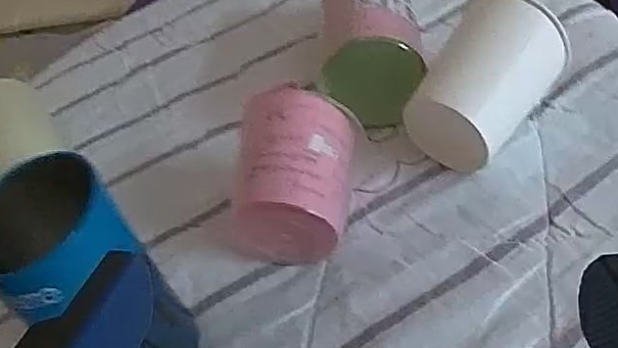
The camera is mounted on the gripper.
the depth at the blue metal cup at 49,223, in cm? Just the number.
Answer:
23.5
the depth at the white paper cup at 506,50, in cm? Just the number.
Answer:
31.7
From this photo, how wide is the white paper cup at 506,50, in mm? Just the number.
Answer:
59
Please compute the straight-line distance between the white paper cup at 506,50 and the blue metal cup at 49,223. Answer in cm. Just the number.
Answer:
24.2
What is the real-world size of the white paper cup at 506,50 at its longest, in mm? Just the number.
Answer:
106
